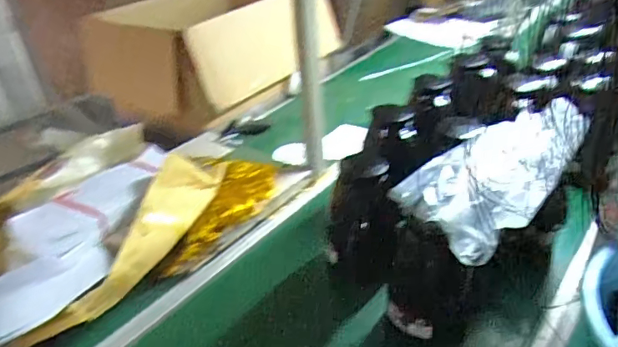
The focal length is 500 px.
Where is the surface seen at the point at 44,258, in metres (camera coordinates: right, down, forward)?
(-0.423, 0.136, 0.805)

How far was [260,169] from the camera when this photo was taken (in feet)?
3.61

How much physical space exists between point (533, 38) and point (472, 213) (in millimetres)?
1042

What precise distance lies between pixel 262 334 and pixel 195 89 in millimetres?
713

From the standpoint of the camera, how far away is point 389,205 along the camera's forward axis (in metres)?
0.81

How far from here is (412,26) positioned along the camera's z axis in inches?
89.15

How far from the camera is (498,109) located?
3.637 feet

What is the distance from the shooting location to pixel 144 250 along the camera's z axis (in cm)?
85.5

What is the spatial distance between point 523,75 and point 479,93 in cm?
14.4

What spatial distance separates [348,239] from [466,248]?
8.96 inches

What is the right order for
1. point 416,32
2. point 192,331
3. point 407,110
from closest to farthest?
point 192,331
point 407,110
point 416,32

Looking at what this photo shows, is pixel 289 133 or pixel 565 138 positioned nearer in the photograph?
pixel 565 138

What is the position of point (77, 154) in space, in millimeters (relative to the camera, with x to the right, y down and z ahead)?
(-501, -41, 1087)

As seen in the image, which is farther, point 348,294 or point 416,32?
point 416,32

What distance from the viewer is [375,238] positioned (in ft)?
2.79

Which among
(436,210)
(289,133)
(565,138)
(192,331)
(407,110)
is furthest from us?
(289,133)

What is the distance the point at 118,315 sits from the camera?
829 mm

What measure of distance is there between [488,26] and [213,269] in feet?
6.27

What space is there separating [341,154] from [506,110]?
1.446 feet

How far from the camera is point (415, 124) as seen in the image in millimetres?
999

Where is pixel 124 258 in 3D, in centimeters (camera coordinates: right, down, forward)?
(-30.1, 13.9, 81.8)

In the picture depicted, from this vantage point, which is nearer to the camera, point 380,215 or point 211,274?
point 380,215

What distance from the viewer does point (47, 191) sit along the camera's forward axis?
3.255 feet
